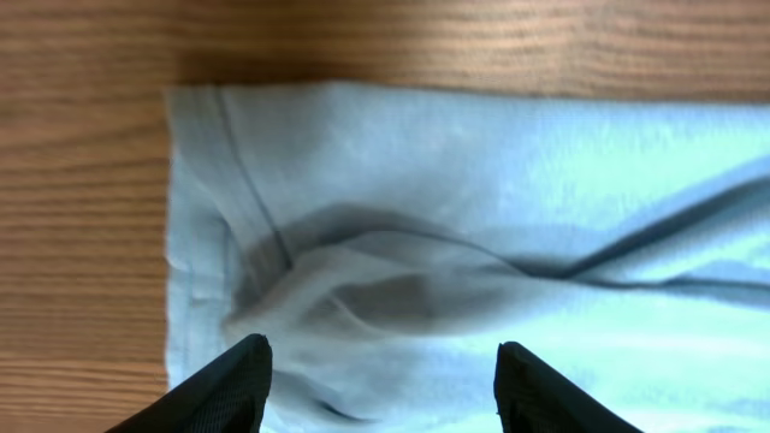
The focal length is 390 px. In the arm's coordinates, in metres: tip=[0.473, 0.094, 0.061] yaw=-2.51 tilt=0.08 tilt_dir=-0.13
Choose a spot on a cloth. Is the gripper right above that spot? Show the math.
Cloth: pixel (413, 226)
Spot straight below the gripper: (392, 245)
Offset right in the image ≈ 0.008 m
Offset up in the image ≈ 0.006 m
Image right, in the arm's axes = (cos(yaw), sin(yaw)) = (cos(-2.51), sin(-2.51)) = (-0.807, -0.590)
Image up, in the arm's axes = (-sin(yaw), cos(yaw)) = (0.590, -0.807)
Move = offset right × image right + offset up × image up = 0.008 × (-0.807, -0.590) + 0.006 × (0.590, -0.807) = (-0.003, -0.010) m
Target = tip + move = (0.473, 0.094) + (-0.003, -0.010) = (0.470, 0.084) m
Length of the move = √((-0.003)² + (-0.010)²) = 0.010 m
Lined up (within 0.02 m)? 0.010 < 0.02, so yes
